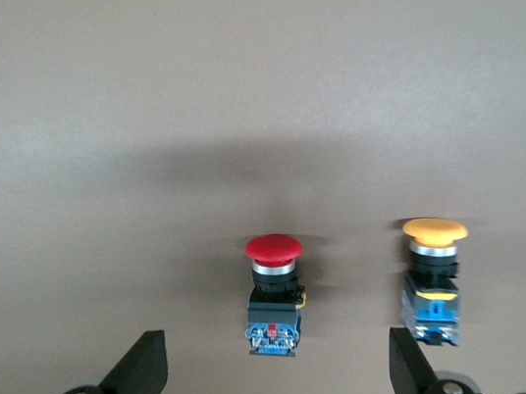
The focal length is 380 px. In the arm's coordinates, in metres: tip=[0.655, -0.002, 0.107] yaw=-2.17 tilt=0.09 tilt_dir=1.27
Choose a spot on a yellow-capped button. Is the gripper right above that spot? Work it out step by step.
Yellow-capped button: at (430, 232)
Spot straight below the gripper: (296, 269)
Gap right in the image ≈ 0.083 m
Gap up in the image ≈ 0.025 m
Image right, in the arm's axes = (cos(yaw), sin(yaw)) = (cos(-2.17), sin(-2.17)) = (-0.564, -0.826)
Image up, in the arm's axes = (-sin(yaw), cos(yaw)) = (0.826, -0.564)
Move = gap right * image right + gap up * image up = 0.083 * (-0.564, -0.826) + 0.025 * (0.826, -0.564) = (-0.026, -0.083) m
Target = tip + move = (0.655, -0.002) + (-0.026, -0.083) = (0.629, -0.085) m
Distance to move = sqrt((-0.026)^2 + (-0.083)^2) = 0.087 m
Lined up (within 0.02 m)? 0.087 >= 0.02, so no
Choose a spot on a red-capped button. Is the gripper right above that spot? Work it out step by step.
Red-capped button: at (273, 250)
Spot straight below the gripper: (296, 269)
Gap right in the image ≈ -0.015 m
Gap up in the image ≈ 0.014 m
Image right, in the arm's axes = (cos(yaw), sin(yaw)) = (cos(-2.17), sin(-2.17)) = (-0.564, -0.826)
Image up, in the arm's axes = (-sin(yaw), cos(yaw)) = (0.826, -0.564)
Move = gap right * image right + gap up * image up = -0.015 * (-0.564, -0.826) + 0.014 * (0.826, -0.564) = (0.020, 0.004) m
Target = tip + move = (0.655, -0.002) + (0.020, 0.004) = (0.675, 0.002) m
Distance to move = sqrt(0.020^2 + 0.004^2) = 0.02040 m
Lined up (within 0.02 m)? 0.02040 >= 0.02, so no
